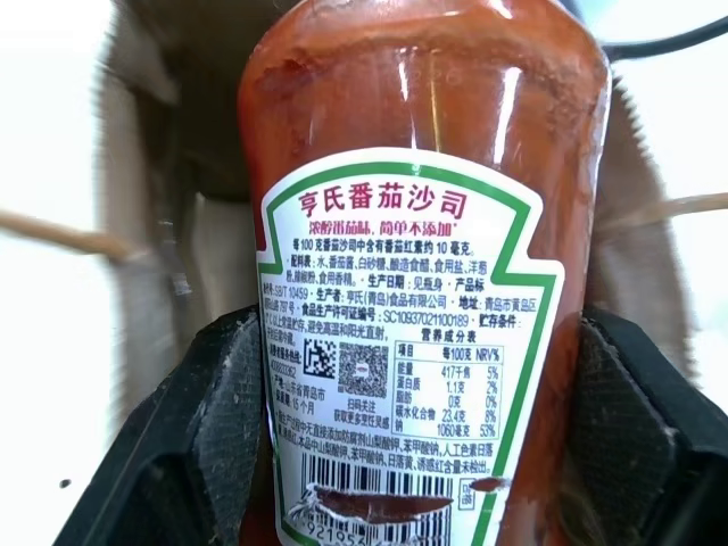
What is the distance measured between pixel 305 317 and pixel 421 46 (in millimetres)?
44

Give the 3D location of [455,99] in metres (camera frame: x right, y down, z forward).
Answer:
(0.014, -0.025, 0.063)

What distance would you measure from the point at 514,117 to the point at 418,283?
0.028 metres

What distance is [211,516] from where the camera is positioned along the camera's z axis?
0.063 m

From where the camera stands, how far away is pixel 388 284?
0.064m

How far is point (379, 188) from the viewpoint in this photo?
0.211 feet

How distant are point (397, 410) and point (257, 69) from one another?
59 millimetres

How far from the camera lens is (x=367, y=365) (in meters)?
0.066

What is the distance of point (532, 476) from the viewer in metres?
0.072

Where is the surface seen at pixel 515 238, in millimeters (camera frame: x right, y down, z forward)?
(23, -5, 64)

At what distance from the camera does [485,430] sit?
0.218 feet

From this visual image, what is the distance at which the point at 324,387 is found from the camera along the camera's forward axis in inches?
2.73

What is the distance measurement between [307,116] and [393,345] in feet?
0.121

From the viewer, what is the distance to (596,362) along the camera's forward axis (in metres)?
0.071

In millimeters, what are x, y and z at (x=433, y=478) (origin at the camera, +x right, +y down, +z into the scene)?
(11, 31, 66)

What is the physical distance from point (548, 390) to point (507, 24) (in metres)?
0.055

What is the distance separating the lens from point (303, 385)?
7.2 centimetres
